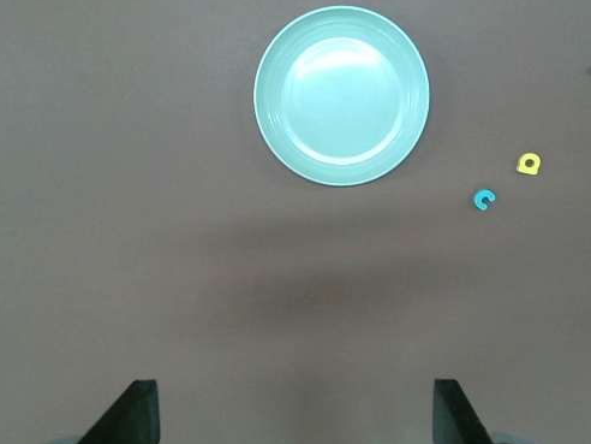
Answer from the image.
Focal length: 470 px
Q1. Order the spot at pixel (448, 388) and the spot at pixel (24, 55) by distance to the camera: which is closest?
A1. The spot at pixel (448, 388)

Q2. please estimate depth for the spot at pixel (255, 238)
A2. 23.2 inches

Q3. Give me the range from the camera to the spot at pixel (351, 362).
A3. 24.5 inches

Q4. What's the length of the vector from the spot at pixel (166, 187) to the spot at pixel (365, 249)?
A4. 10.2 inches

Q5. What's the depth of the spot at pixel (365, 249) in this frame?
A5. 23.0 inches

Q6. What's the distance from my viewpoint to the spot at pixel (73, 382)?
A6. 25.9 inches

